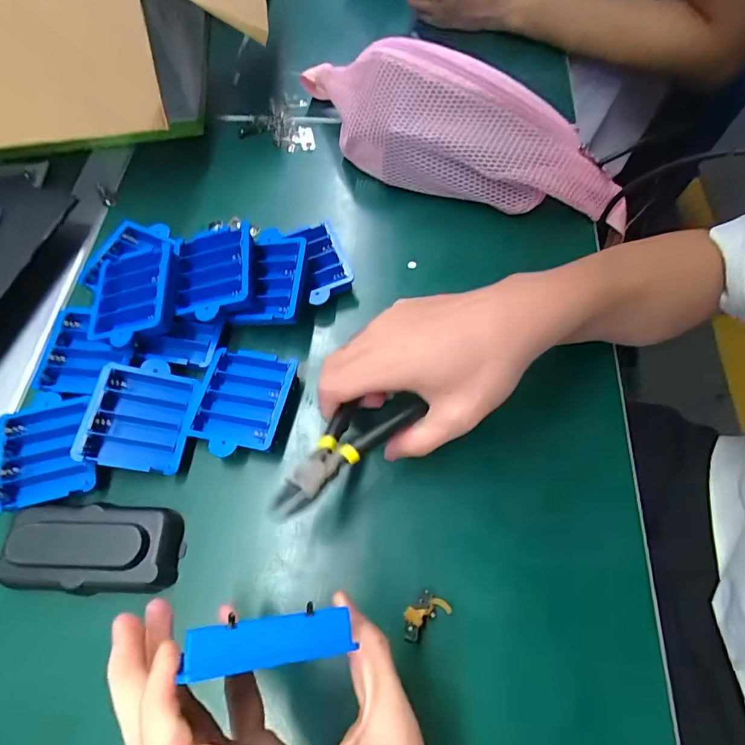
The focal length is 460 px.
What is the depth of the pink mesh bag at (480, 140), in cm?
38.7
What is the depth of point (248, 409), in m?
0.32
